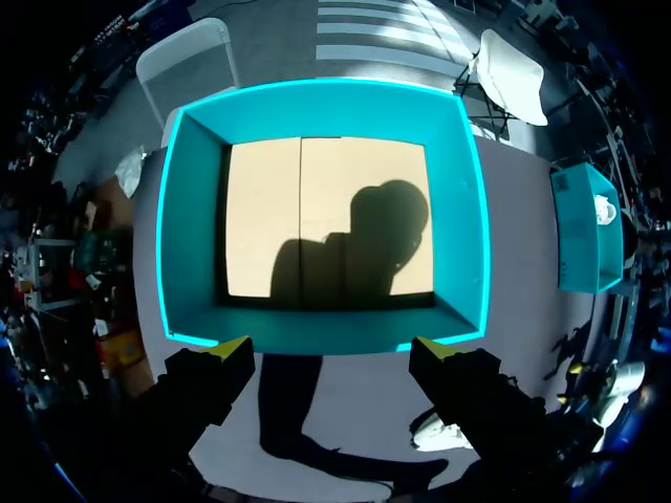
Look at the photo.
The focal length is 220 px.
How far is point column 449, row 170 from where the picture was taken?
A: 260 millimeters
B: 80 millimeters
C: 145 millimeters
A

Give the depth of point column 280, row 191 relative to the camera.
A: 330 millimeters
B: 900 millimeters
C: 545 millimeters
A

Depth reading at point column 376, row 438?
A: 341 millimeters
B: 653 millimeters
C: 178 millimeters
A

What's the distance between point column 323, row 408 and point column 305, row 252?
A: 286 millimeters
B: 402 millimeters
A

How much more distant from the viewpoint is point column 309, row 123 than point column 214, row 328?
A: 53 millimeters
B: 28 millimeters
A

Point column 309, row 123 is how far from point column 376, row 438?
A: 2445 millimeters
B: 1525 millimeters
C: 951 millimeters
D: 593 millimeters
D

